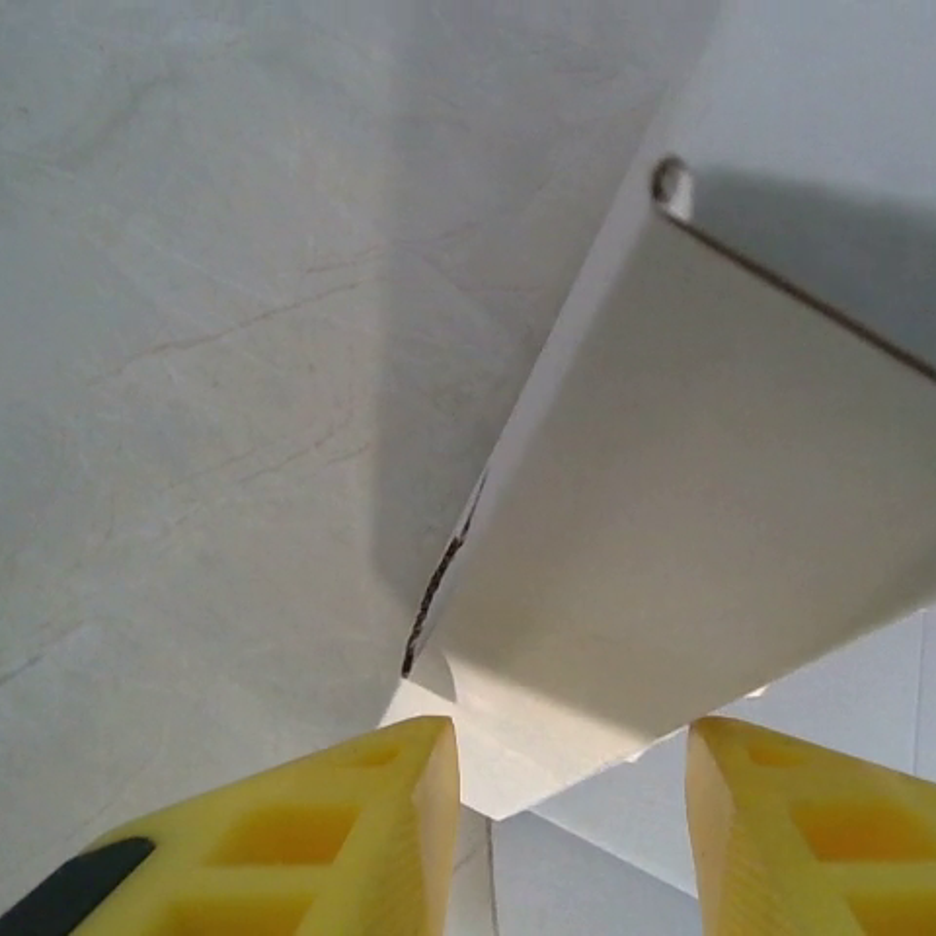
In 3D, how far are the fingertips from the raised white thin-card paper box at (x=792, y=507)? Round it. 0.05m
